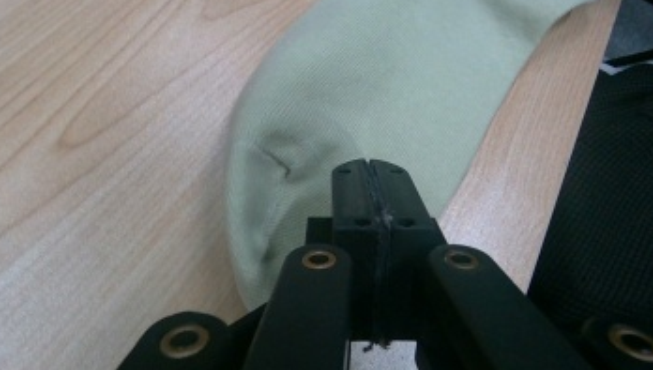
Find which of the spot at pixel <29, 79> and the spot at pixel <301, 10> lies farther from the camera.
The spot at pixel <301, 10> is farther.
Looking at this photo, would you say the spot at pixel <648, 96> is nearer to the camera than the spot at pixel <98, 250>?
No
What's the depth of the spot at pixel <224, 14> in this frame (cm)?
I'd estimate 13.3 cm.
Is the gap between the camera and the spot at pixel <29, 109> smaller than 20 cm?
Yes
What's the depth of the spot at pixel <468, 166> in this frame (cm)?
12.6 cm from the camera.
